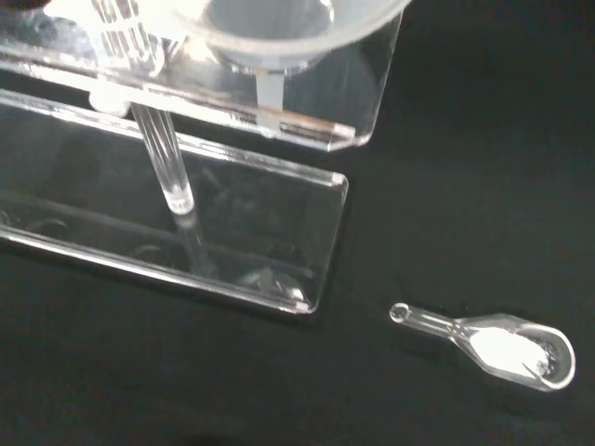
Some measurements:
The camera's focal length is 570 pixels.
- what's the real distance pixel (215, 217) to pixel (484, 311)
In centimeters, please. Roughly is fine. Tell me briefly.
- Straight line: 18 centimetres.
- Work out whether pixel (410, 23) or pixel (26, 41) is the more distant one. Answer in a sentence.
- I think pixel (410, 23).
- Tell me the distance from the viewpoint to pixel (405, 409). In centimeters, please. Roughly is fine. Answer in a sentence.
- That's 33 centimetres.
